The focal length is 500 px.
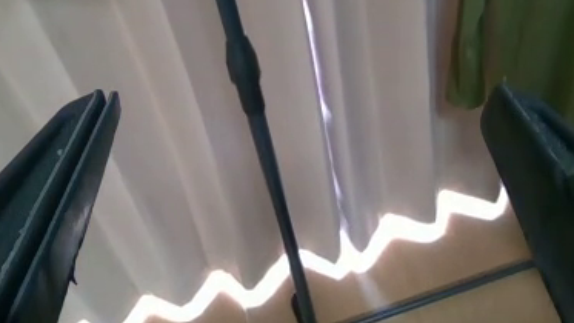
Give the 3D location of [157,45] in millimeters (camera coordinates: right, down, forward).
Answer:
(-201, -181, 755)

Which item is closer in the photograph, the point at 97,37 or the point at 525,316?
the point at 97,37

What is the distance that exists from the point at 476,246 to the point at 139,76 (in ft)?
2.979

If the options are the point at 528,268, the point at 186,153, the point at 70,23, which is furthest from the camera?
the point at 528,268

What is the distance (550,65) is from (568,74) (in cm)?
2.7

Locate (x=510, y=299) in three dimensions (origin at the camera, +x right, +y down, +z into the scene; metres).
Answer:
(0.509, 0.313, 1.179)

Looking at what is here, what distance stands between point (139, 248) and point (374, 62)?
613 millimetres

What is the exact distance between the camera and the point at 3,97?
2.426 feet

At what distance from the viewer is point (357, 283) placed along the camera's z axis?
48.55 inches

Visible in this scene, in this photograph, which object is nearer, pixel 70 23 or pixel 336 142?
pixel 70 23

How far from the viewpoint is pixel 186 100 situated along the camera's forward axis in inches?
33.07

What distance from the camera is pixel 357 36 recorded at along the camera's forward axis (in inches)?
32.89

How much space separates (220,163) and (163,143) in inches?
4.76

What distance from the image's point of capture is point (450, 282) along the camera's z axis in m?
1.210

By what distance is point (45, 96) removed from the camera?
758 mm

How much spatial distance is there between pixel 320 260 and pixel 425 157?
36.8cm

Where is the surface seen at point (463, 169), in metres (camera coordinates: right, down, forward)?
(0.414, 0.018, 1.190)

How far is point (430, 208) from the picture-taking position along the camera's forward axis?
4.033ft

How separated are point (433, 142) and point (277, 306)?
0.530m

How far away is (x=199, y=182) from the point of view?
976 millimetres

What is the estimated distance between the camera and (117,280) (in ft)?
3.628

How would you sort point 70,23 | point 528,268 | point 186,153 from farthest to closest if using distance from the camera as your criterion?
point 528,268 → point 186,153 → point 70,23

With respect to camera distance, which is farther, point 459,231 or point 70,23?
point 459,231
